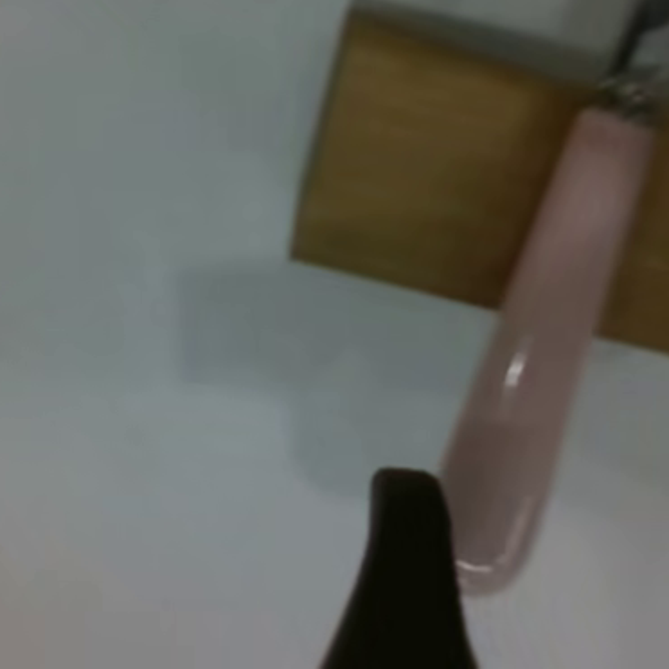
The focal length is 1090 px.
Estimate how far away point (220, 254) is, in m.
0.17
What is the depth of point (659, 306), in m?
0.14
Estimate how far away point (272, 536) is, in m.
0.19
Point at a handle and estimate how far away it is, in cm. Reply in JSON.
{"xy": [500, 454], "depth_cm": 13.8}
